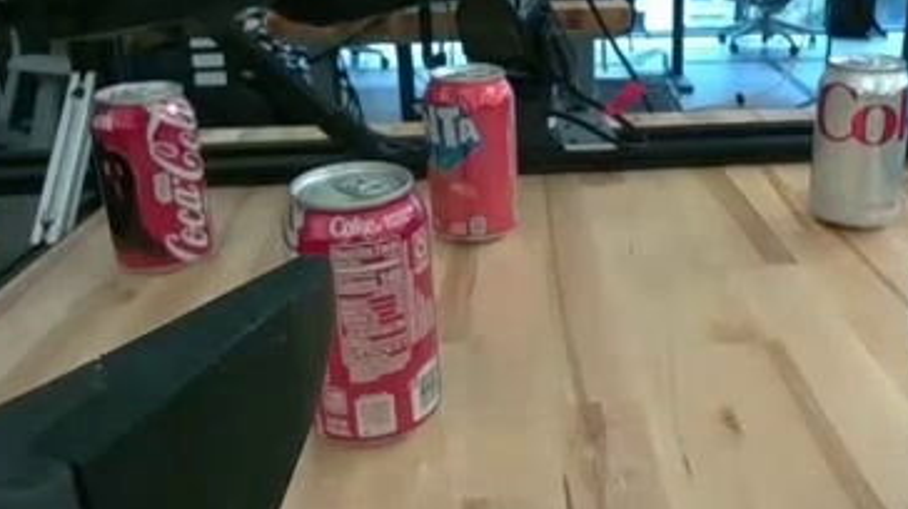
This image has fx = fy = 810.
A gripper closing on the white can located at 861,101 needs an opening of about 6.5 centimetres.
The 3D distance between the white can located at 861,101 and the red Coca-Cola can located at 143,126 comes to 52.2 centimetres.
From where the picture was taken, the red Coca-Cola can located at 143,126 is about 57.5 centimetres away.
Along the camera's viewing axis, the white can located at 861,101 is 59.3 centimetres out.
